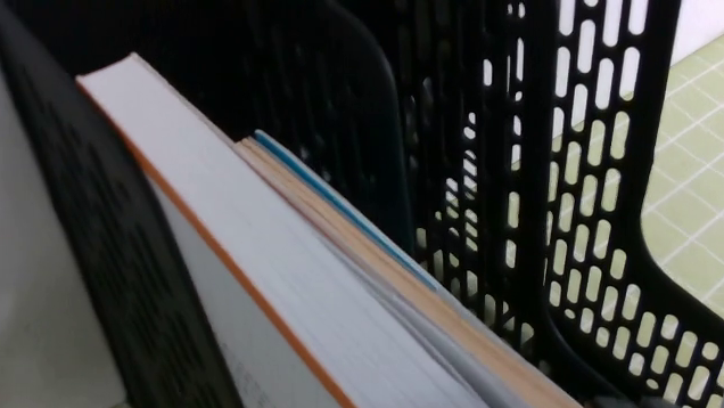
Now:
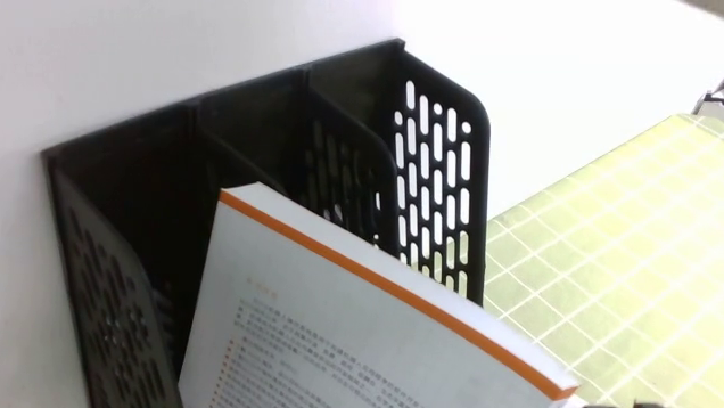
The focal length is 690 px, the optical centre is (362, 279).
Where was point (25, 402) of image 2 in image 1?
[33, 349]
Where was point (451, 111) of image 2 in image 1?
out of view
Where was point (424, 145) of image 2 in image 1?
out of view
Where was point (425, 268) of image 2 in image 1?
[551, 164]
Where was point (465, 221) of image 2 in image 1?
[624, 92]
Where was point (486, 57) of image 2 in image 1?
out of view
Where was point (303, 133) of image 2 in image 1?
out of view
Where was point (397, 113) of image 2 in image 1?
out of view
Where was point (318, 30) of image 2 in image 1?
out of view
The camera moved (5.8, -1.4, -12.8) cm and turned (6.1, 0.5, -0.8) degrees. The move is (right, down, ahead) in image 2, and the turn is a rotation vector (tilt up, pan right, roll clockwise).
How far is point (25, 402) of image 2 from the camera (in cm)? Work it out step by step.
Same point in image 1: (33, 349)
Lens distortion: small
Corrected for the turn = (33, 349) rotated by (-6.1, -0.5, 0.8) degrees = (19, 420)
Shift in y = 420 − 402 = 18 px
Pixels from centre = 420 − 279 = 141 px
Depth = (focal length × move down − pixels from centre × move ahead) ÷ shift = (690 × (-1.4) − 141 × (-12.8)) ÷ 18 = (-966 − (-1804.8)) ÷ 18 = 838.8 ÷ 18 = 46.6 cm
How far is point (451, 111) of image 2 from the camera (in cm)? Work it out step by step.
Same point in image 1: out of view, so can't triangulate
Depth by eye ≈ 46.2 cm
